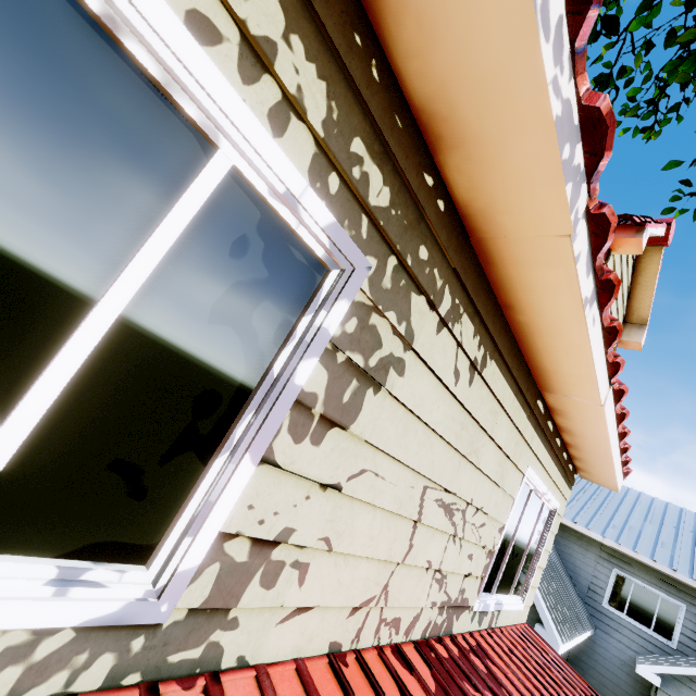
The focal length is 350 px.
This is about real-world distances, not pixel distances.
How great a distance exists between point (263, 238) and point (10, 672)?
1.29 meters

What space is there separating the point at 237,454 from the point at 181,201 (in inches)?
30.8

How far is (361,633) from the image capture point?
1901 mm

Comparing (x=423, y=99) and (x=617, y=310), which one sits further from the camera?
(x=617, y=310)

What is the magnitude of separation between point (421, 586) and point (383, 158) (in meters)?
2.53

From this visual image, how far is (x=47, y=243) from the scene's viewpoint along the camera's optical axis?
778 mm

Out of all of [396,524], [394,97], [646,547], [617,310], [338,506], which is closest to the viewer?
[394,97]

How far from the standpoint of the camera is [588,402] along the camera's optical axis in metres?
2.94

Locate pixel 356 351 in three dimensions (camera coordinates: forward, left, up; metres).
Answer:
(1.44, -0.03, -0.02)

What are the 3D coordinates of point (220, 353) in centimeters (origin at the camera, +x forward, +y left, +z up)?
(110, 41, -2)

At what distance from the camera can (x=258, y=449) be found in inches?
47.1

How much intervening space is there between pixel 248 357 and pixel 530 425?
2959mm

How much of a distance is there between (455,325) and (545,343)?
0.94 m

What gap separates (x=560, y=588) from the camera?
10.2m

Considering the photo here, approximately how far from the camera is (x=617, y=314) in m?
4.94

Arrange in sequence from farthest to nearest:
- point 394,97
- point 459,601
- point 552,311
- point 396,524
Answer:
point 459,601 > point 552,311 > point 396,524 > point 394,97

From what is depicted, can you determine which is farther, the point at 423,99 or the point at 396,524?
the point at 396,524

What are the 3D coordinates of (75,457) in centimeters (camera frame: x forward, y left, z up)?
(89, 70, -28)

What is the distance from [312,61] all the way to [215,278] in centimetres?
73

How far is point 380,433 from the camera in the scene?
5.45ft

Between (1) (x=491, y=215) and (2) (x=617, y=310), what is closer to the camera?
(1) (x=491, y=215)

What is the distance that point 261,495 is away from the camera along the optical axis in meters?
1.26

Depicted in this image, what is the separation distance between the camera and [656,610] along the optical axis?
11.9 metres
